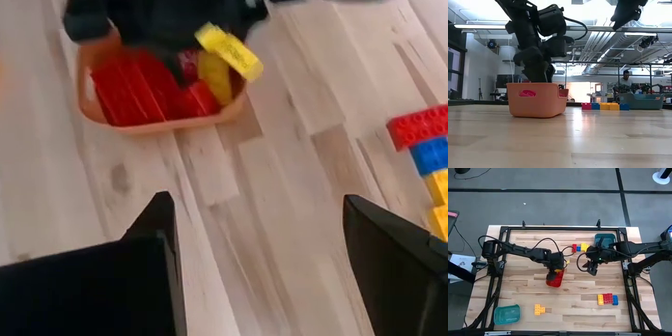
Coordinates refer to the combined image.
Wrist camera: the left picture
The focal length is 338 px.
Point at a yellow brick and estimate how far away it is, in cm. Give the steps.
Position in the image: (216, 75)
Edges: (202, 79), (229, 75)
Span in pixels = sqrt((229 - 202)**2 + (79 - 75)**2) = 27 px
True span ~ 2.8 cm
Distance from the camera = focal length * true span / span in pixels = 338 * 2.8 / 27 = 35.1 cm
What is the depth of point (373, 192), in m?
0.339
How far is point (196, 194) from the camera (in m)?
0.336
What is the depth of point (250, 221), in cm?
32.9
